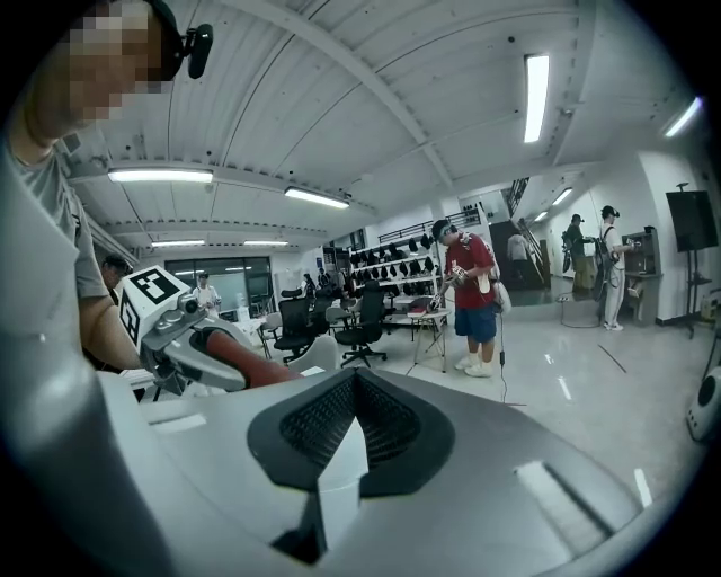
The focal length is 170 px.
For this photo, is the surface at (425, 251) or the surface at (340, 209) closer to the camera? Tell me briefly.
The nearer one is the surface at (425, 251).

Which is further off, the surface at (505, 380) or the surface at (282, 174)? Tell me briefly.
The surface at (282, 174) sits farther back.

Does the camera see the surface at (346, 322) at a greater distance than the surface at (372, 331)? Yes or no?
yes

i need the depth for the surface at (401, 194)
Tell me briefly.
Roughly 333 cm from the viewpoint.

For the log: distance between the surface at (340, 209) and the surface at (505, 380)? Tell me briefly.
406 cm

